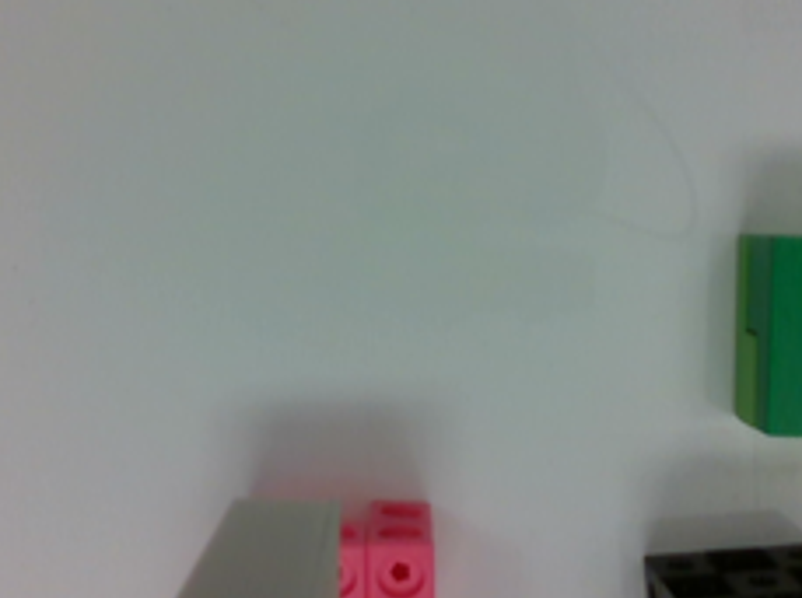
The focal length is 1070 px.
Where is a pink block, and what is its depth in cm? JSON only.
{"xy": [397, 536], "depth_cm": 31.5}
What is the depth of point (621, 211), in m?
0.341
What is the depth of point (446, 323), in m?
0.342
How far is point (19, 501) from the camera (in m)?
0.344
